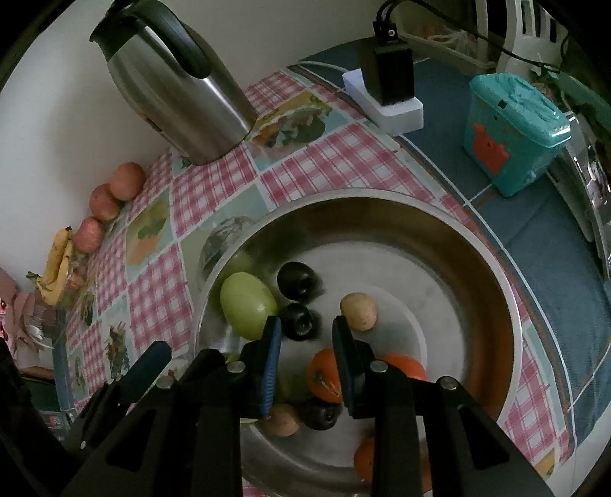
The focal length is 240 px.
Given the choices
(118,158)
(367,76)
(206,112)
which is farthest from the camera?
(118,158)

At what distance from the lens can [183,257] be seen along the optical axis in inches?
9.36

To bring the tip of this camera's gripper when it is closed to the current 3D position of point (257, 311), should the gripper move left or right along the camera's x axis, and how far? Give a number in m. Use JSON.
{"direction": "left", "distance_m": 0.033}

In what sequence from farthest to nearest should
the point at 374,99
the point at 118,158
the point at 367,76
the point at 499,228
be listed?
the point at 118,158
the point at 374,99
the point at 367,76
the point at 499,228

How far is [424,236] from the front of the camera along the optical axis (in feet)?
0.467

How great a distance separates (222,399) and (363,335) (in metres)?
0.116

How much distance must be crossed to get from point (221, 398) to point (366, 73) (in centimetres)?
25.6

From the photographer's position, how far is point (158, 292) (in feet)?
0.777

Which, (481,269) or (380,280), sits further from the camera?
(380,280)

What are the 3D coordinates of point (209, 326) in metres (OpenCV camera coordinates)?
(-0.075, 0.050, 0.170)

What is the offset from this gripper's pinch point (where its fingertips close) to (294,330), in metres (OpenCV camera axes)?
(-0.008, 0.008, 0.022)

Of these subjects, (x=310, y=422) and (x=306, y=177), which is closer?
(x=310, y=422)

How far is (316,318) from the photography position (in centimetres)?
17.0

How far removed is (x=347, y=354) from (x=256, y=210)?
0.568 feet

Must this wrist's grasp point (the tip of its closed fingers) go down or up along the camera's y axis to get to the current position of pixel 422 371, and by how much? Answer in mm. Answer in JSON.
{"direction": "down", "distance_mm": 25}

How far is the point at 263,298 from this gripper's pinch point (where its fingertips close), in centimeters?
4.0

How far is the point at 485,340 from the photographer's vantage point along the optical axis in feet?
0.367

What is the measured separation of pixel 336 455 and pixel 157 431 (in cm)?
14.3

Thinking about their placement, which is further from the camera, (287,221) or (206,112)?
(206,112)

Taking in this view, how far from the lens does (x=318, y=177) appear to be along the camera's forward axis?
20.8cm

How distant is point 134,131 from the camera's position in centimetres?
29.7

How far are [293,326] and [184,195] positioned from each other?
0.233 metres

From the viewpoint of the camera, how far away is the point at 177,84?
0.172 meters

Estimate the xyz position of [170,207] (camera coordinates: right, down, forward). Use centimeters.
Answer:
(-18.3, -7.6, 27.6)

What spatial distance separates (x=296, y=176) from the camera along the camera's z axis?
0.712 ft

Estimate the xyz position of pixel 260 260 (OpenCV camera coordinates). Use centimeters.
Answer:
(-3.4, -0.2, 18.2)

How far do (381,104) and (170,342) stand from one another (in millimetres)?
323
